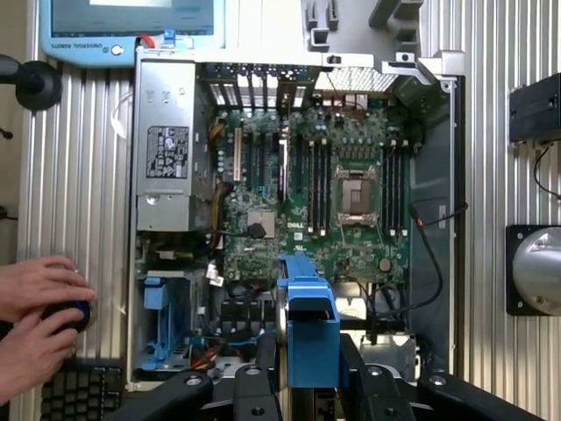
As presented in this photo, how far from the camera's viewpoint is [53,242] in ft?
1.91

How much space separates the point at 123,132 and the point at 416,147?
0.49 m

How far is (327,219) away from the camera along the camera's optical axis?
57.1 centimetres

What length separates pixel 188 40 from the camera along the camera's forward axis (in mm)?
450

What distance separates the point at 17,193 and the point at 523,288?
1.74 m

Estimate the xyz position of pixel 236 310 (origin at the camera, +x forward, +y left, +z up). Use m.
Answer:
(0.494, 0.063, -0.137)

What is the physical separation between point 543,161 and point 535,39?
0.22 metres

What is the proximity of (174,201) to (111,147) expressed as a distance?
9.99 inches

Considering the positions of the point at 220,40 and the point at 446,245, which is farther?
the point at 220,40

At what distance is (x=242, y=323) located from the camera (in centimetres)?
49.2

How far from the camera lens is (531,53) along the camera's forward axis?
0.62 m

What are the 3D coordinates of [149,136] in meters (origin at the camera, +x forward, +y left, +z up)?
(0.421, 0.160, 0.096)

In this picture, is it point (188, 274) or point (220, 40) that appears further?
point (220, 40)

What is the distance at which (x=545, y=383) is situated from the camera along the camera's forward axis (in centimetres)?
60.3

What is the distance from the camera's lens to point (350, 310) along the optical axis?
1.611 feet

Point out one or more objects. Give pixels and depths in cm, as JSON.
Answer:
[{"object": "keyboard", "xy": [79, 390], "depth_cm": 54.4}, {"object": "motherboard", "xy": [351, 176], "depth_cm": 57.8}]

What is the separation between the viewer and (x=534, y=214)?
610 millimetres

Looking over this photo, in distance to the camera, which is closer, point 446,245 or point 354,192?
point 446,245
